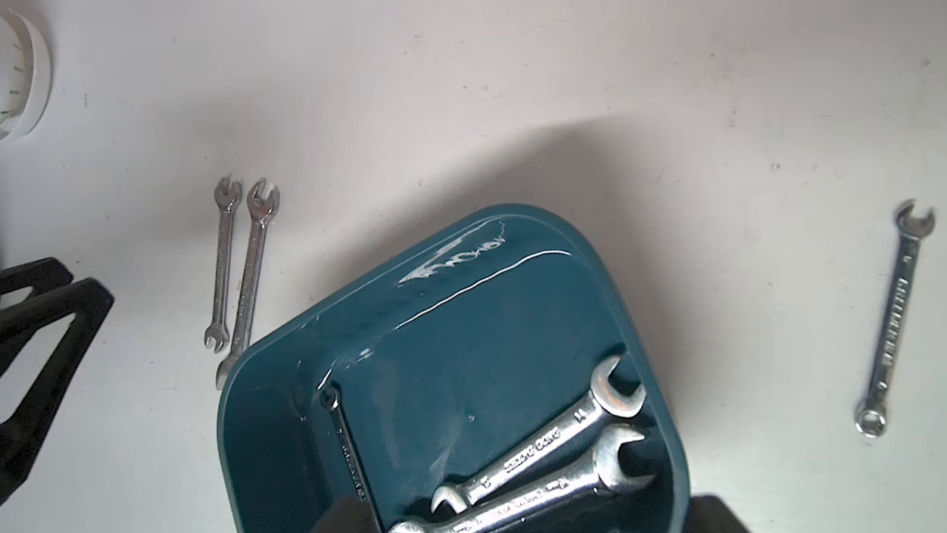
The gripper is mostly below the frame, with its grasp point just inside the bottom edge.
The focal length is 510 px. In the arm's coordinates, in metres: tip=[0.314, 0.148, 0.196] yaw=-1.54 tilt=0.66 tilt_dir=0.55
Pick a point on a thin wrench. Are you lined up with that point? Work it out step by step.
Thin wrench: pixel (231, 188)
Going straight down, the gripper lands at: (656, 368)
Offset right in the image ≈ -0.311 m
Offset up in the image ≈ 0.107 m
Image right, in the arm's axes = (cos(yaw), sin(yaw)) = (cos(-1.54), sin(-1.54)) = (0.031, -1.000)
Image up, in the arm's axes = (-sin(yaw), cos(yaw)) = (1.000, 0.031)
Move = offset right · image right + offset up · image up = -0.311 · (0.031, -1.000) + 0.107 · (1.000, 0.031) = (0.097, 0.314) m
New position = tip + move = (0.314, 0.148) + (0.097, 0.314) = (0.411, 0.462) m
Length of the move = √(0.097² + 0.314²) = 0.329 m
Lined up (within 0.02 m)? 0.329 ≥ 0.02, so no
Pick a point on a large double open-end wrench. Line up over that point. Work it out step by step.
Large double open-end wrench: pixel (594, 475)
Going straight down, the gripper lands at: (656, 368)
Offset right in the image ≈ -0.033 m
Offset up in the image ≈ -0.054 m
Image right, in the arm's axes = (cos(yaw), sin(yaw)) = (cos(-1.54), sin(-1.54)) = (0.031, -1.000)
Image up, in the arm's axes = (-sin(yaw), cos(yaw)) = (1.000, 0.031)
Move = offset right · image right + offset up · image up = -0.033 · (0.031, -1.000) + (-0.054) · (1.000, 0.031) = (-0.055, 0.031) m
New position = tip + move = (0.314, 0.148) + (-0.055, 0.031) = (0.259, 0.179) m
Length of the move = √((-0.055)² + 0.031²) = 0.063 m
Lined up to begin with (within 0.02 m)? 0.063 ≥ 0.02, so no
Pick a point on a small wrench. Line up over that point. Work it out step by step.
Small wrench: pixel (912, 226)
Going straight down, the gripper lands at: (656, 368)
Offset right in the image ≈ 0.114 m
Offset up in the image ≈ 0.066 m
Image right, in the arm's axes = (cos(yaw), sin(yaw)) = (cos(-1.54), sin(-1.54)) = (0.031, -1.000)
Image up, in the arm's axes = (-sin(yaw), cos(yaw)) = (1.000, 0.031)
Move = offset right · image right + offset up · image up = 0.114 · (0.031, -1.000) + 0.066 · (1.000, 0.031) = (0.070, -0.112) m
New position = tip + move = (0.314, 0.148) + (0.070, -0.112) = (0.384, 0.036) m
Length of the move = √(0.070² + (-0.112)²) = 0.132 m
Lined up to begin with (within 0.02 m)? 0.132 ≥ 0.02, so no
